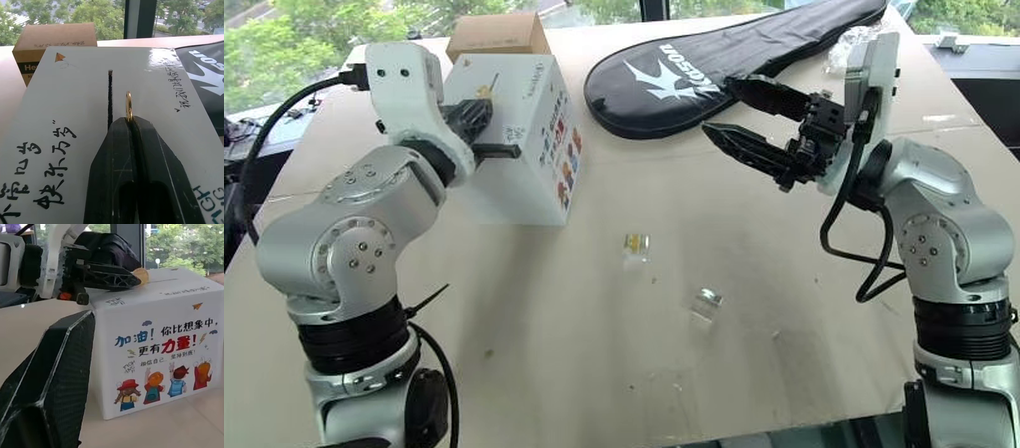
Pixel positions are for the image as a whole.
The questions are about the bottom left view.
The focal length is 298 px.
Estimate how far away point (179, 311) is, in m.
0.348
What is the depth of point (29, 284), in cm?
31.7
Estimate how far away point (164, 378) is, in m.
0.364
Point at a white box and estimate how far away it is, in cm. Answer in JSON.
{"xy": [160, 339], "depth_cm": 34.8}
